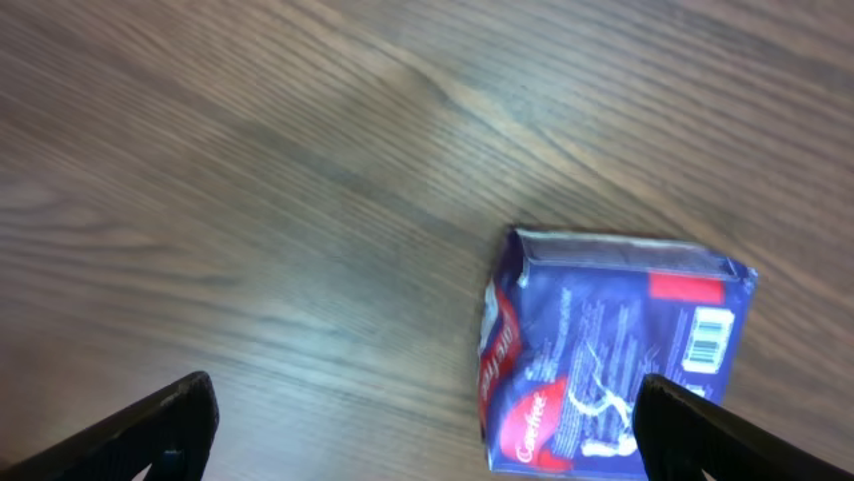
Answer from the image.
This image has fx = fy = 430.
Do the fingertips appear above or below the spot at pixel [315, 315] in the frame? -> below
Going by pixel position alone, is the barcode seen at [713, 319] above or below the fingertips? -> above
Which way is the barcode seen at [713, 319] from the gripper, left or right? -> right
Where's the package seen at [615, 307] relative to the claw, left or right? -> right
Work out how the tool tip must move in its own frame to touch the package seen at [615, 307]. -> right: 3.6 inches, down: 1.8 inches, forward: 4.1 inches
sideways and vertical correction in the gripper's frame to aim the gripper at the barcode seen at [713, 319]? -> right: 5.5 inches, down: 2.0 inches
